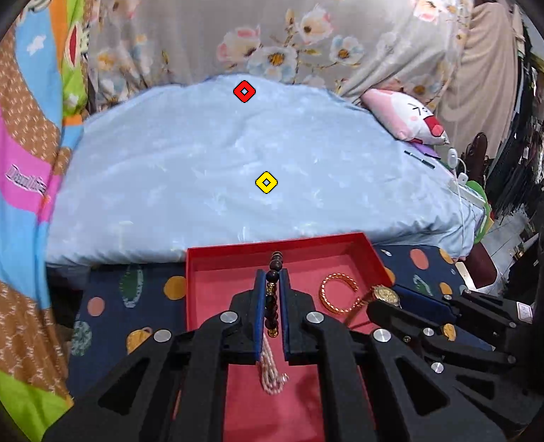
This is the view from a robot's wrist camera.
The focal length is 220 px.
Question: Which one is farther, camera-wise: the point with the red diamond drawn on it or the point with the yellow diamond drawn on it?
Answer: point with the red diamond drawn on it

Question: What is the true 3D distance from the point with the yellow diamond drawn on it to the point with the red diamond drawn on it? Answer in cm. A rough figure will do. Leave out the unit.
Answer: 59

